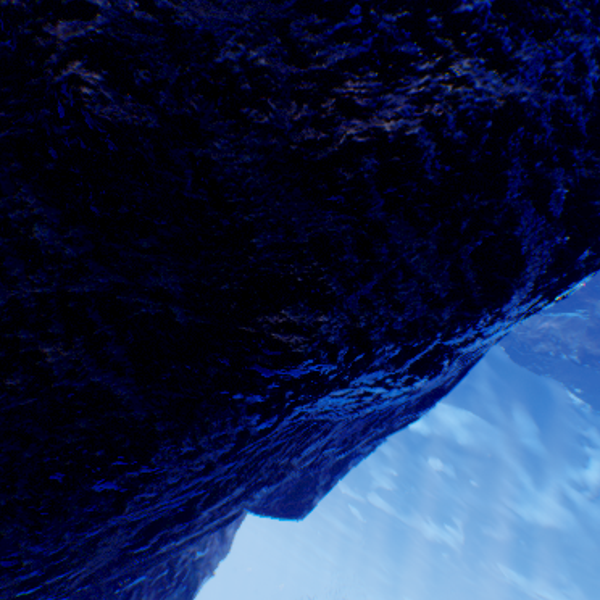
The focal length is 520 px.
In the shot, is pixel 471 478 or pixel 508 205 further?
pixel 471 478

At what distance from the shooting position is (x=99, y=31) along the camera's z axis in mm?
1471

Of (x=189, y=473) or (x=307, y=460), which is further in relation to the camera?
(x=307, y=460)

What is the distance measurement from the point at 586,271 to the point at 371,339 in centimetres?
85

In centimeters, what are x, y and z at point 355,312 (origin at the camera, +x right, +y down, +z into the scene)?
(18, 4, 167)

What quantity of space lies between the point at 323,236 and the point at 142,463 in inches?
38.9

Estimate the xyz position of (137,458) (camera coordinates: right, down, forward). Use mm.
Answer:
(-548, 541, 1762)

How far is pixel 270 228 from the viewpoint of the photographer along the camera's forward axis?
1613 millimetres

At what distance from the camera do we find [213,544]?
4.73 metres

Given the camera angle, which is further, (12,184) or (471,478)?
(471,478)

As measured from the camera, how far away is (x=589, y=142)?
1.64 m

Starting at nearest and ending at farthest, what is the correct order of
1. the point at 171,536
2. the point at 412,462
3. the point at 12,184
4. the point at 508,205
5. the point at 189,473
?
1. the point at 12,184
2. the point at 508,205
3. the point at 189,473
4. the point at 171,536
5. the point at 412,462

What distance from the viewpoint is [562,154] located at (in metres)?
1.63

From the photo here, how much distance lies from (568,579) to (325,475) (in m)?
22.7

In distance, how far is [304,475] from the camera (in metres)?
4.04

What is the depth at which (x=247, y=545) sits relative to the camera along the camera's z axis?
7135 centimetres

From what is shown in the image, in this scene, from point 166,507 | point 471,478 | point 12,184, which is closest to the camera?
point 12,184

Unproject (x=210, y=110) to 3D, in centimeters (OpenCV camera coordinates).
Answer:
(-27, -56, 155)

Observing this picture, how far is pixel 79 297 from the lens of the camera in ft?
5.32

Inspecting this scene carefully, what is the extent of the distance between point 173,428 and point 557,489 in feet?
59.0

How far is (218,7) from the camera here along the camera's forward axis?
1561 millimetres

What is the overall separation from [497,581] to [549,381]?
18553 millimetres

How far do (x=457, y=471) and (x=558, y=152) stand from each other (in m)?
19.7
